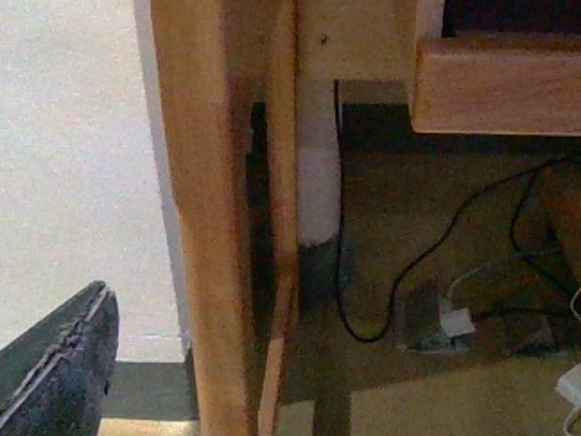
The distance from the camera to the plug at pixel 580,390 is 994 millimetres.
The surface at 286,209 is at a depth of 1007 millimetres.
Of the surface at 553,207 and the surface at 165,230, the one nearer the lens is the surface at 165,230.
Between the surface at 309,381 and the surface at 133,156, the one more in the foreground is the surface at 133,156.
